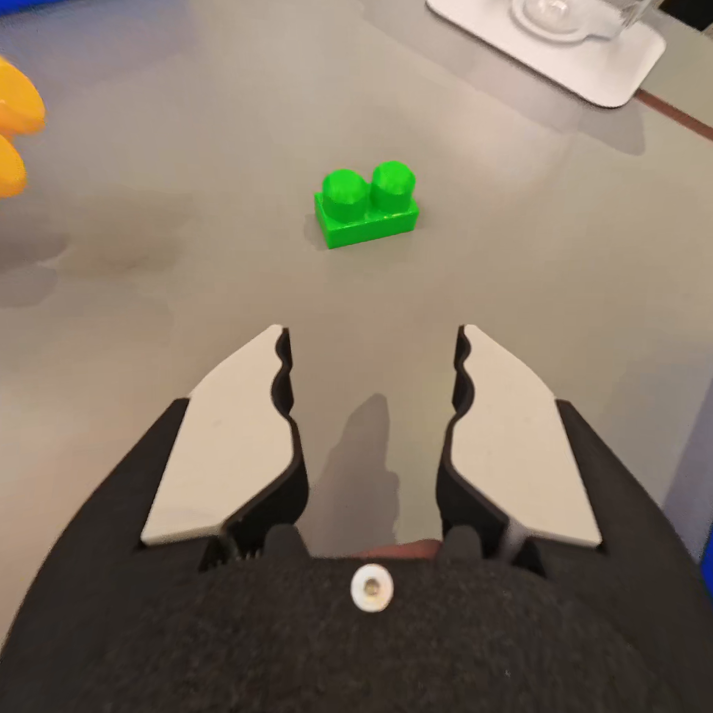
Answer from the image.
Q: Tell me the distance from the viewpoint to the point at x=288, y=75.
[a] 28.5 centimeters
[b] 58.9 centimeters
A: [a] 28.5 centimeters
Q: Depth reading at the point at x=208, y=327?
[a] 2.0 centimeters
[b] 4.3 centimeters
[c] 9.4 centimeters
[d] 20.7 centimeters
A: [d] 20.7 centimeters
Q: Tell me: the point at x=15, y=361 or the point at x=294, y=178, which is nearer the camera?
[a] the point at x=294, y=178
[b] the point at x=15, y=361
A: [b] the point at x=15, y=361
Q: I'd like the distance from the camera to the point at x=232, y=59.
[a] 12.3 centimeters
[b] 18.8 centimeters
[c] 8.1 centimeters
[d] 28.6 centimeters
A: [d] 28.6 centimeters
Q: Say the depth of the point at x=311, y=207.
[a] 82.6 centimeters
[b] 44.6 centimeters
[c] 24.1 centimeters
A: [c] 24.1 centimeters
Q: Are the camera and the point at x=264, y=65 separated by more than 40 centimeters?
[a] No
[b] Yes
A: [a] No
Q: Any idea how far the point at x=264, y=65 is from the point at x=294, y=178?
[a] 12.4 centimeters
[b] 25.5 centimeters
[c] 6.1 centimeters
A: [a] 12.4 centimeters
